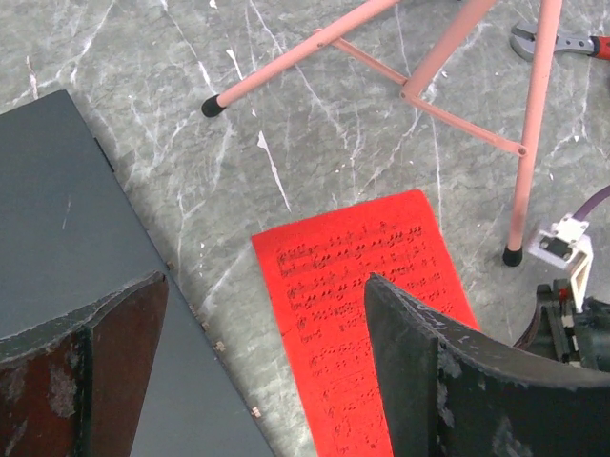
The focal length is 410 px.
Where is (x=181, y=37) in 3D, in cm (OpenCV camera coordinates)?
(-14.7, -22.7, 48.1)

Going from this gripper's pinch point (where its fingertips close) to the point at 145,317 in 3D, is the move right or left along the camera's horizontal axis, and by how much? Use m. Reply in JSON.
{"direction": "left", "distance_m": 0.034}

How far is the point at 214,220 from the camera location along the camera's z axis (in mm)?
433

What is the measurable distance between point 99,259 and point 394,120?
0.367m

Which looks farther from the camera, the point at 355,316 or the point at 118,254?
the point at 355,316

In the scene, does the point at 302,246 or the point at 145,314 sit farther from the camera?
the point at 302,246

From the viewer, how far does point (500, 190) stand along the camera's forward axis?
0.516 m

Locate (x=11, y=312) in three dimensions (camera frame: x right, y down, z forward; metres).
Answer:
(-0.249, 0.072, 0.331)

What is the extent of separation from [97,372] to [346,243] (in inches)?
14.70

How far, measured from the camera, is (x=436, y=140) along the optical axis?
0.516 metres

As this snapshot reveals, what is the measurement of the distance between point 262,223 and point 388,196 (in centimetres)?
14.9

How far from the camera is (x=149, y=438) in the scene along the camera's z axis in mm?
330

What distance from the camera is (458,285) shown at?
0.465 metres

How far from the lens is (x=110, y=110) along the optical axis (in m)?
0.440

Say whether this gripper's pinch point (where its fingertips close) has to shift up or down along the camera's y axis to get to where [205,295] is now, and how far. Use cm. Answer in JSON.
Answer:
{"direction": "down", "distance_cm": 5.0}

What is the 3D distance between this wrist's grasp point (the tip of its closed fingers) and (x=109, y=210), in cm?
27.9

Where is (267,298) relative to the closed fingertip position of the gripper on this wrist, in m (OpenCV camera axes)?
(-0.024, 0.054, 0.275)

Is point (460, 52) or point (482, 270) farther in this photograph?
point (460, 52)

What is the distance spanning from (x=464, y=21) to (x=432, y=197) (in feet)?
0.632

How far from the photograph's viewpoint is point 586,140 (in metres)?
0.563

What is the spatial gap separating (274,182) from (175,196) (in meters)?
0.109

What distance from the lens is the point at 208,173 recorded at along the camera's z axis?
1.459 feet

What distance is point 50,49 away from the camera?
443 mm

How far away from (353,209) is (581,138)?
1.124ft

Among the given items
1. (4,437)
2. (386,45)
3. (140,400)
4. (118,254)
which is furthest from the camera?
(386,45)

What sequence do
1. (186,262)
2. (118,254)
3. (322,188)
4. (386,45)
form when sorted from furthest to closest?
1. (386,45)
2. (322,188)
3. (186,262)
4. (118,254)

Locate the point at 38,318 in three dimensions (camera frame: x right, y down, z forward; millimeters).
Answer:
(-227, 77, 335)
